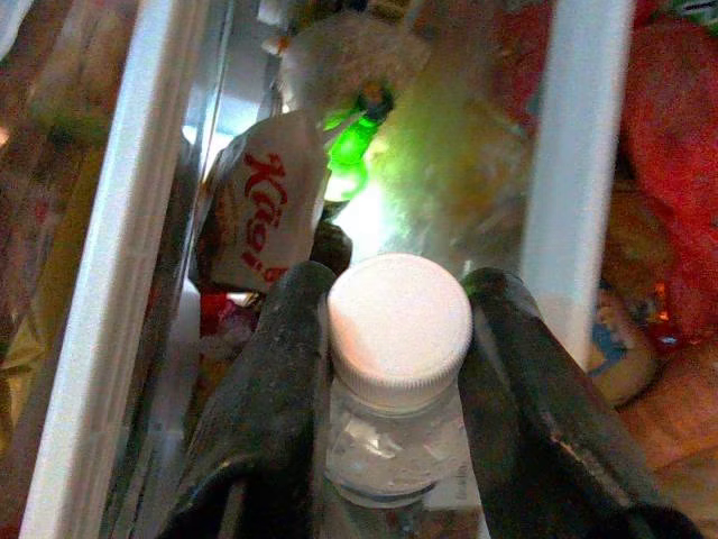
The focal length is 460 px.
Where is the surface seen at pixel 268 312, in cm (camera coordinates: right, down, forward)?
(-1.6, 0.7, 8.0)

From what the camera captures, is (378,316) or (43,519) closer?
(378,316)

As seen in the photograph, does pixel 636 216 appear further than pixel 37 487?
Yes

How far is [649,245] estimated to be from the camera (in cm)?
26.3

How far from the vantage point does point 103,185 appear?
12.8 centimetres

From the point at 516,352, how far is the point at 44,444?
5.09 inches

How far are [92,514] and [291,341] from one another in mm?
116

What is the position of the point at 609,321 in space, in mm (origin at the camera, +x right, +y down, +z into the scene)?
(161, 32, 296)

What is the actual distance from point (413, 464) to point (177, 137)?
0.386 ft

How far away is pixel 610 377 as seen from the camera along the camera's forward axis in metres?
0.298

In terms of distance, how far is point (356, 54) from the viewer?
38.8 centimetres

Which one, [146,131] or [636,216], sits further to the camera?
[636,216]

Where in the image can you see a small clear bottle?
(399, 370)

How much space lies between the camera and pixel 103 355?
13.1 centimetres

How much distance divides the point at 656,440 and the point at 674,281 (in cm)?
9.4

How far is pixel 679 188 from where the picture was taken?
0.244 m

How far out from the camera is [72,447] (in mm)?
127

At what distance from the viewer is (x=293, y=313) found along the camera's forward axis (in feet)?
0.253
